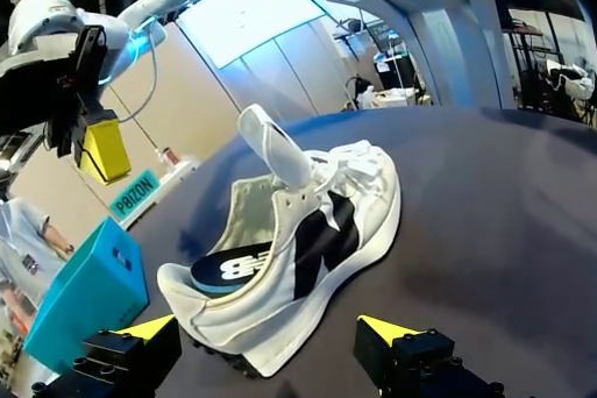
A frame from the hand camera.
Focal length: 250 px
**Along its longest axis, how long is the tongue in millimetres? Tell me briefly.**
76 mm end to end.

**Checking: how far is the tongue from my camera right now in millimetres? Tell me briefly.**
Close to 160 mm.

